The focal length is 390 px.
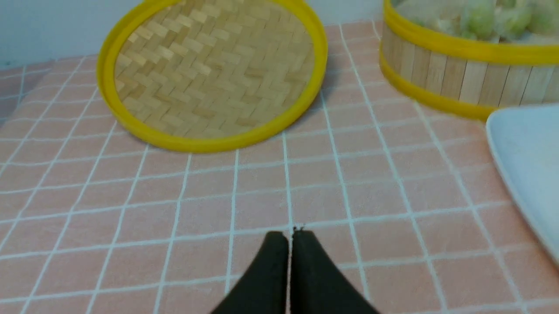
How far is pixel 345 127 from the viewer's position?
40.7cm

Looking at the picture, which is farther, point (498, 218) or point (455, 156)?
point (455, 156)

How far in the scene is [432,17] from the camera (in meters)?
0.479

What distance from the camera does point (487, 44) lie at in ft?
1.150

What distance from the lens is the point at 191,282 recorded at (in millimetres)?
284

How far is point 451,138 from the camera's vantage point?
0.378 metres

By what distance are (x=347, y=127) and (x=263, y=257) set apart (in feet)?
1.065

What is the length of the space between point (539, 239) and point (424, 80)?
0.188m

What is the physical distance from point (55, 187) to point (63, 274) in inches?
4.28

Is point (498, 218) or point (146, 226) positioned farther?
point (146, 226)

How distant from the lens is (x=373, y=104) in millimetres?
433

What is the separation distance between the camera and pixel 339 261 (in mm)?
288

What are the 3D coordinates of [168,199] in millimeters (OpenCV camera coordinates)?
(-100, 34, 349)

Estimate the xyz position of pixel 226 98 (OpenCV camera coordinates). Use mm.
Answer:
(-63, -73, 449)

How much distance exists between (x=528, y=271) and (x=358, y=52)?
34.2 centimetres

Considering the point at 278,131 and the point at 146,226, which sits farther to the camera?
the point at 278,131

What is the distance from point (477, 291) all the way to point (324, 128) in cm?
20.8

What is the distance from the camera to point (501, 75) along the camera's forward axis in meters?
0.358

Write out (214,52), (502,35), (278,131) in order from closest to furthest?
(278,131), (502,35), (214,52)

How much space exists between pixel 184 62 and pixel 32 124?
0.190 metres

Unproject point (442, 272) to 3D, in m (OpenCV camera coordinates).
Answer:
(0.112, 0.077, 0.275)

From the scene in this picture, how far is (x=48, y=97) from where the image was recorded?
50.7 cm

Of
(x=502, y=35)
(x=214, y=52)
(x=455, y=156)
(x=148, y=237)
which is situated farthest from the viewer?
(x=214, y=52)
